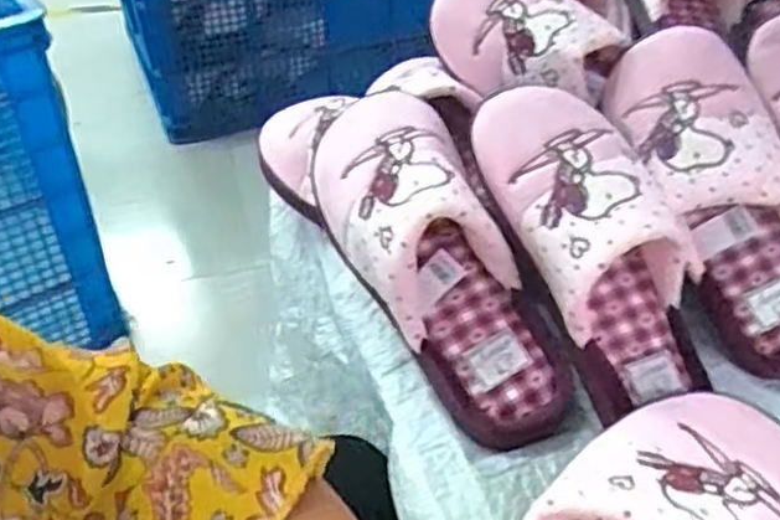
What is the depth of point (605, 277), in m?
0.437
